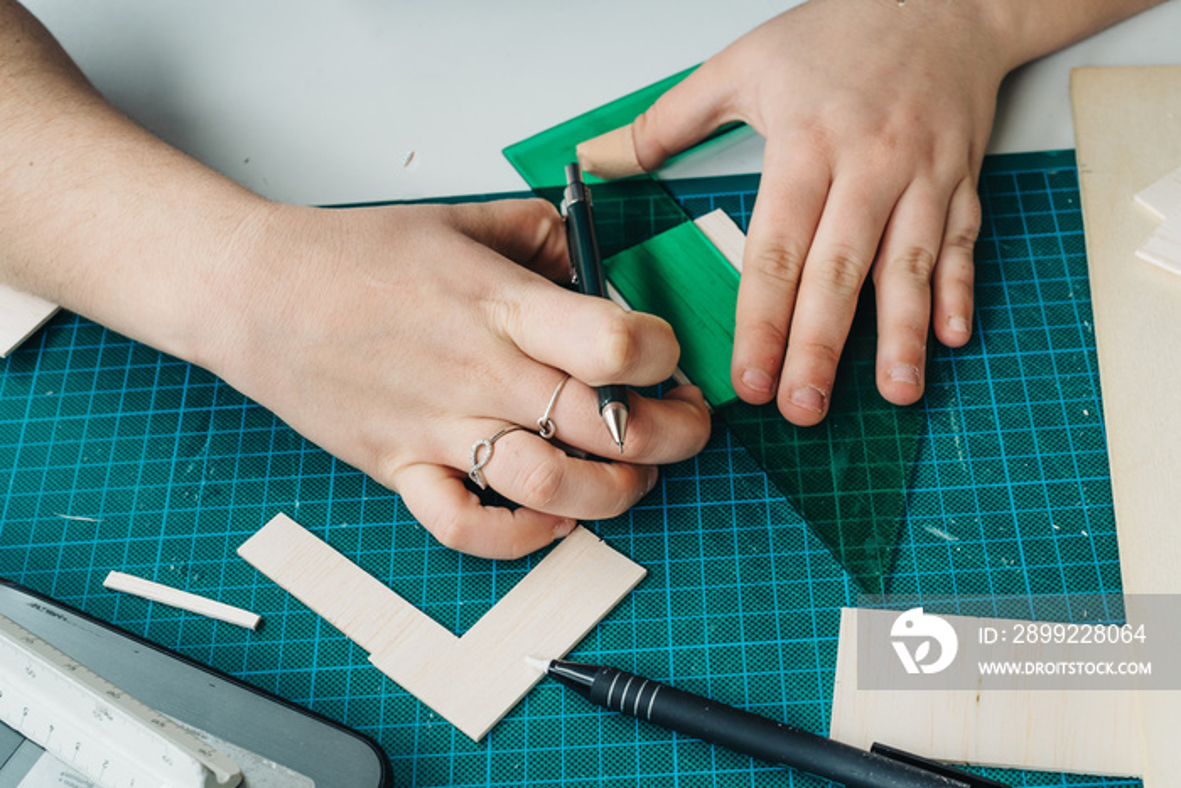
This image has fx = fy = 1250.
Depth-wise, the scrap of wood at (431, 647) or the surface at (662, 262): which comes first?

scrap of wood at (431, 647)

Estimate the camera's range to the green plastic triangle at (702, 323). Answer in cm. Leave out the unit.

44

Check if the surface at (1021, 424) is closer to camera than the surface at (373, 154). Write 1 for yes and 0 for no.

1

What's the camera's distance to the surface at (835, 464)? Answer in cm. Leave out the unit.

41

